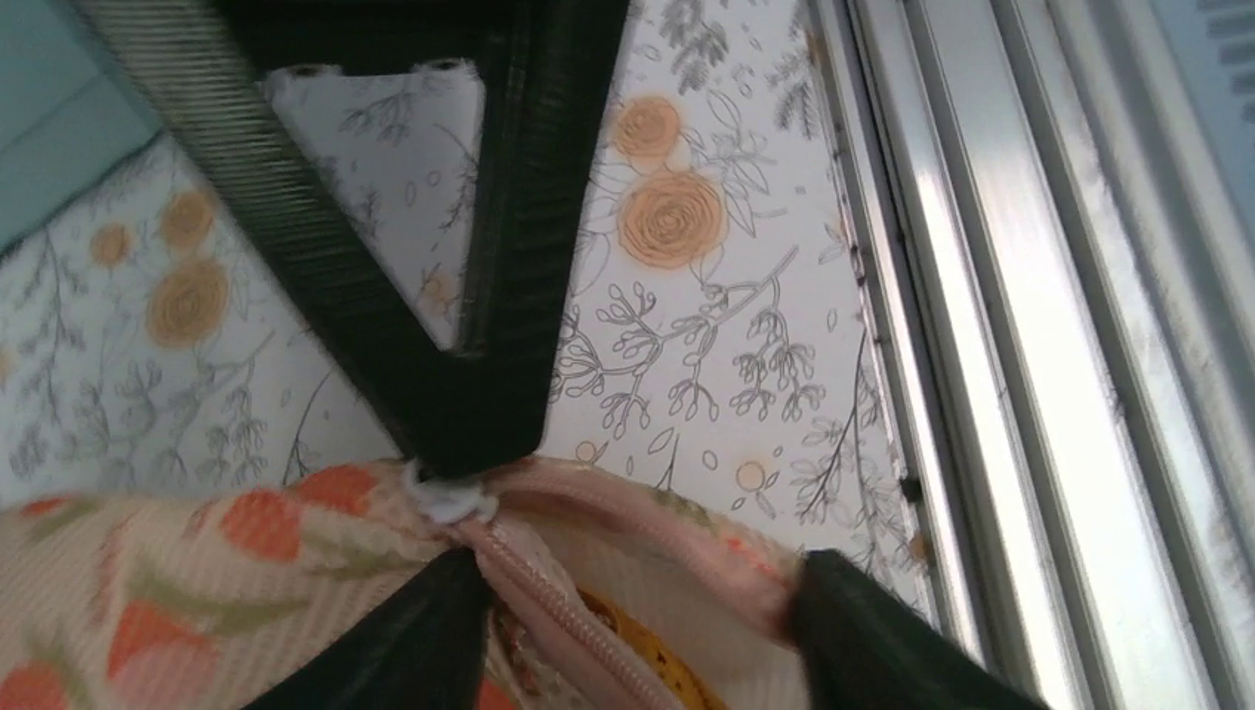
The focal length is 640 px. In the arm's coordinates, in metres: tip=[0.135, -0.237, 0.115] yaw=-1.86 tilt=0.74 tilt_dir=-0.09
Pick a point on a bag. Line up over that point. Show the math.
Bag: pixel (564, 592)
Going straight down, the gripper lands at: (707, 562)
Gap right in the image ≈ -0.009 m
Gap up in the image ≈ -0.001 m
Image right, in the arm's axes = (cos(yaw), sin(yaw)) = (cos(-1.86), sin(-1.86)) = (-0.285, -0.958)
Image up, in the arm's axes = (-sin(yaw), cos(yaw)) = (0.958, -0.285)
Move = gap right · image right + gap up · image up = -0.009 · (-0.285, -0.958) + (-0.001) · (0.958, -0.285) = (0.002, 0.009) m
New position = tip + move = (0.135, -0.237) + (0.002, 0.009) = (0.137, -0.228) m
Length of the move = √(0.002² + 0.009²) = 0.009 m
Lined up to begin with (within 0.02 m)? 0.009 < 0.02, so yes
